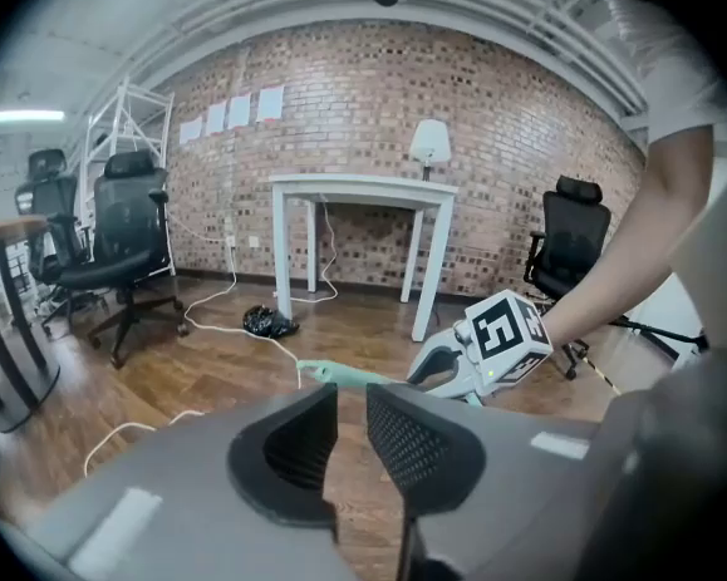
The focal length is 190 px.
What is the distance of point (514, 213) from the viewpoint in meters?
1.225

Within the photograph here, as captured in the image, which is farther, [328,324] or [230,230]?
[230,230]

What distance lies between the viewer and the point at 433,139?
74.0 cm

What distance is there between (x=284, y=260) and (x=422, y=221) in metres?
0.989

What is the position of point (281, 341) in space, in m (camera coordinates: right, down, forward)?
(-0.403, 0.256, 0.867)

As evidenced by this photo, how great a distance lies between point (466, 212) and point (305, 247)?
1251mm

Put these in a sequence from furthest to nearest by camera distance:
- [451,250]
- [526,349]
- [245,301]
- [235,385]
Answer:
[451,250] > [245,301] > [235,385] > [526,349]

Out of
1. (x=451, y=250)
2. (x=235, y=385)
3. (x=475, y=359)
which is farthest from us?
(x=451, y=250)

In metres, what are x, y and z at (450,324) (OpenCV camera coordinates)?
(0.583, 0.227, 1.202)

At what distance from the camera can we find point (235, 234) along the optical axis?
4.571 feet

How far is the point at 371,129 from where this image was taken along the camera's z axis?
1.090 m

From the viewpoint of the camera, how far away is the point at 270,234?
1.387 m

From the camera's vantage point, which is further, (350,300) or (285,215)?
(350,300)

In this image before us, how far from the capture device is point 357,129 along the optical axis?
3.587ft

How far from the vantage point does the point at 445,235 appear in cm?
78.1

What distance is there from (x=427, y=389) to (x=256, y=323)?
0.878 meters

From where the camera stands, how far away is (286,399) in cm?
8.2

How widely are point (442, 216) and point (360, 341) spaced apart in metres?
0.706

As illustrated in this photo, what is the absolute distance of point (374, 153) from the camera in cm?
115.4

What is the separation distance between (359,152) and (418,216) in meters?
0.616

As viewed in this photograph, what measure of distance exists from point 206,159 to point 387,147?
61.05 inches

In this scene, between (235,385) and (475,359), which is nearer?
(475,359)

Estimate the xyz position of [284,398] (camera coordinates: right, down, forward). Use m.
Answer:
(-0.040, 0.055, 0.083)
